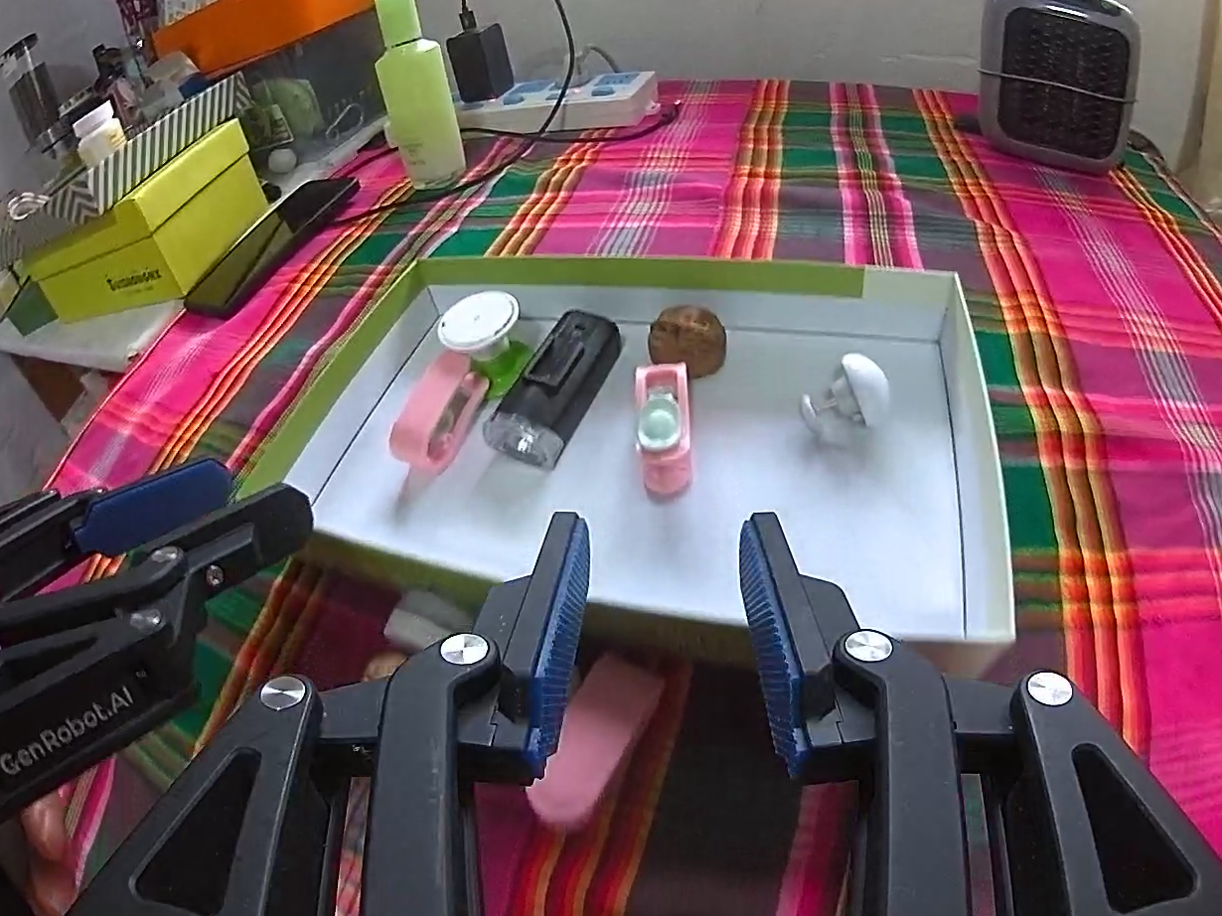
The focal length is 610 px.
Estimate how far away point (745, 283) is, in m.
0.242
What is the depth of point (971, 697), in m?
0.069
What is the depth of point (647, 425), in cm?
19.8
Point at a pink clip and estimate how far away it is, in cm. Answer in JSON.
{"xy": [433, 422], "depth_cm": 21.1}
